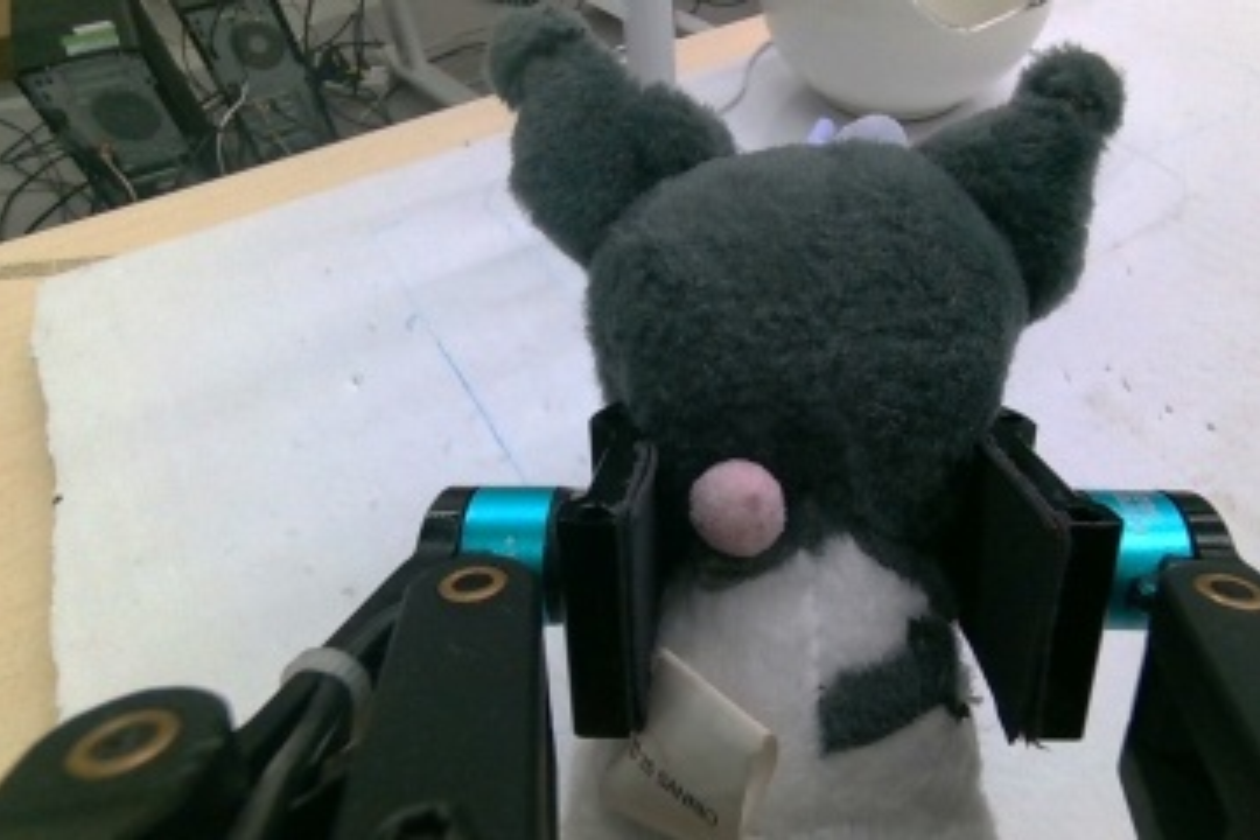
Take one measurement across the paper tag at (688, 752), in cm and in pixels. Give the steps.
Physical span: about 1.4 cm
Edges: (642, 732), (764, 785)
Span in the image = sqrt((764 - 642)^2 + (785 - 732)^2) = 133 px
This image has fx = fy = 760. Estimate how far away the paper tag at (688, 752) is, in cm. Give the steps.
Depth = focal length * physical span / span in the image = 760 * 1.4 / 133 = 8.0 cm
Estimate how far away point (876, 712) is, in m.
0.079
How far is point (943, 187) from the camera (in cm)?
8.5
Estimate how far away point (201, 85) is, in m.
1.317
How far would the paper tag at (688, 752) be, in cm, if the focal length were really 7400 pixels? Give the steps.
Depth = focal length * physical span / span in the image = 7400 * 1.4 / 133 = 77.9 cm
